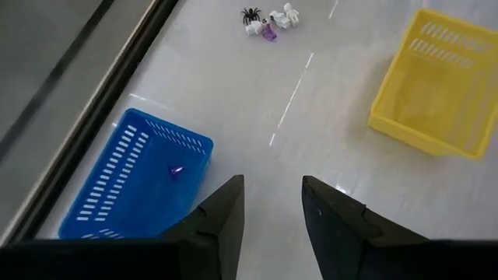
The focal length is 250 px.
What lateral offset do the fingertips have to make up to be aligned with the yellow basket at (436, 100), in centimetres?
22.4 cm to the right.
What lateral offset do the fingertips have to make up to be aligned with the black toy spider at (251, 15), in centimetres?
1.1 cm to the left.
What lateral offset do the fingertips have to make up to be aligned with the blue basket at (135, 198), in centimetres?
15.5 cm to the left.
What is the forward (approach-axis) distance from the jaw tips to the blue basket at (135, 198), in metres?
Approx. 0.174 m.
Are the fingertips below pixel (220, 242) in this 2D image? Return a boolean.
False.
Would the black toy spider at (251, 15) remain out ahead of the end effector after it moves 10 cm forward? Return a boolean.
True
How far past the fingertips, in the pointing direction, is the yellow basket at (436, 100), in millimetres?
Approx. 219 mm.
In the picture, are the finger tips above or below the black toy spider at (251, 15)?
Below.
